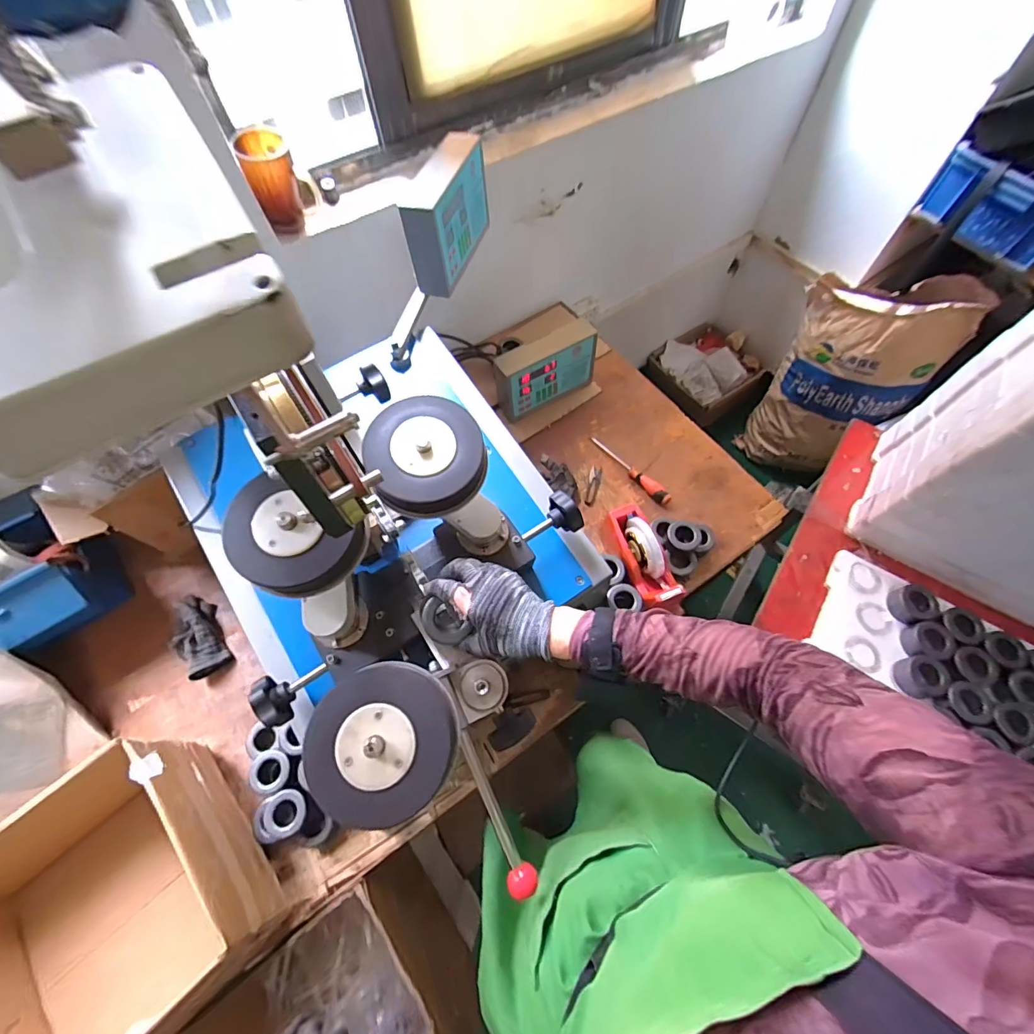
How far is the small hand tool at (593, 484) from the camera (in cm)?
99.2
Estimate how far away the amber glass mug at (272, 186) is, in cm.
74.0
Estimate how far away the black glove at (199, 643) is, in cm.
85.1
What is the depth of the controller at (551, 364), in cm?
102.0
